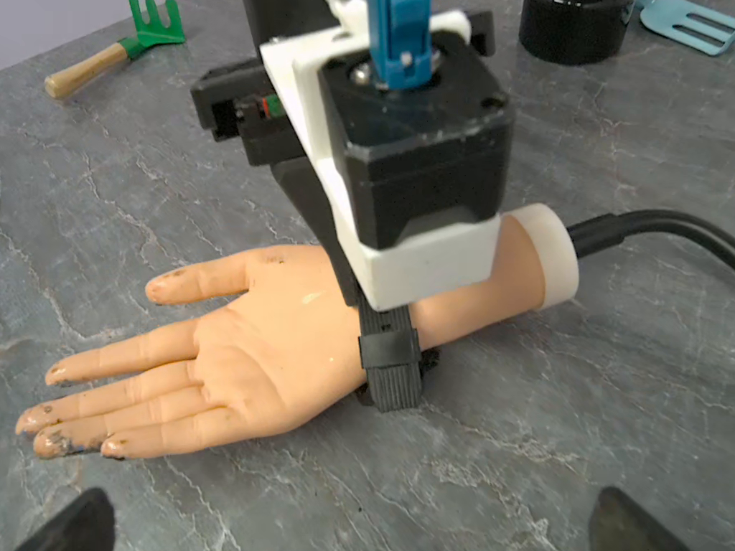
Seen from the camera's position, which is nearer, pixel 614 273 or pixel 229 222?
pixel 614 273

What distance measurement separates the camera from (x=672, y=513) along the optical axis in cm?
21.3

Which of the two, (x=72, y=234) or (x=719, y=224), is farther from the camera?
(x=72, y=234)

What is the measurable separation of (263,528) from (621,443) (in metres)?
0.165

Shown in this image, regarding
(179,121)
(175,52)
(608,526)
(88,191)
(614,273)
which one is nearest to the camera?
(608,526)

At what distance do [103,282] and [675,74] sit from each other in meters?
0.461

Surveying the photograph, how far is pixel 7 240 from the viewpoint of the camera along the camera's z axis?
0.340 metres

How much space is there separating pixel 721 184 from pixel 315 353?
291mm

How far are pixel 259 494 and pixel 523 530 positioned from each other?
11.6 cm

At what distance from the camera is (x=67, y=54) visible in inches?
20.21

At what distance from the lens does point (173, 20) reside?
49.6 cm

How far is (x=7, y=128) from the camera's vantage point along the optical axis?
0.430m

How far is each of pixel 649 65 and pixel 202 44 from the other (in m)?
0.430

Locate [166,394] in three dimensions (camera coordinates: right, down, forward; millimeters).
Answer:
(-88, 48, 209)

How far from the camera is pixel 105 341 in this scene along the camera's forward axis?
282mm

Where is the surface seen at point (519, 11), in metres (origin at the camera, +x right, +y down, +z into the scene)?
(0.153, -0.251, 0.483)

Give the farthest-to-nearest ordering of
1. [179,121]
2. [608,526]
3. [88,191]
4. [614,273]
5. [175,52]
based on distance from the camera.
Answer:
[175,52] → [179,121] → [88,191] → [614,273] → [608,526]

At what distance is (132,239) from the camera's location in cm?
33.2

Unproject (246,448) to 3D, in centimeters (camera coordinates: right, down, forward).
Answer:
(-6.0, 7.8, 23.9)

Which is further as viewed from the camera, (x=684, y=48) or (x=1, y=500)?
(x=684, y=48)

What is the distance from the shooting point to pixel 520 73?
0.417 metres

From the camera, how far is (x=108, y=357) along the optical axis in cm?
22.0
